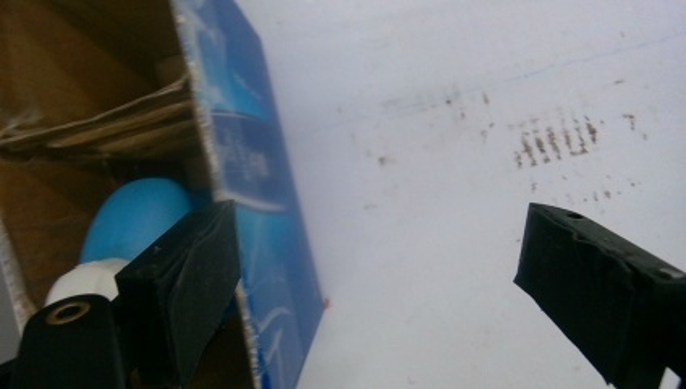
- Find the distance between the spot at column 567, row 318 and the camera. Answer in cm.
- That's 7.9 cm.
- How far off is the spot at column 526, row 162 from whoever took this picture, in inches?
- The spot at column 526, row 162 sits about 11.9 in away.
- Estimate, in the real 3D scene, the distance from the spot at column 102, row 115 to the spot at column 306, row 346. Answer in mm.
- About 171 mm.
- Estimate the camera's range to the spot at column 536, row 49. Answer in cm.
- Approximately 29.8 cm.
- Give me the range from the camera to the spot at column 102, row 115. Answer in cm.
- It's 15.0 cm away.
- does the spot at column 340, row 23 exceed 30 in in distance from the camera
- No.
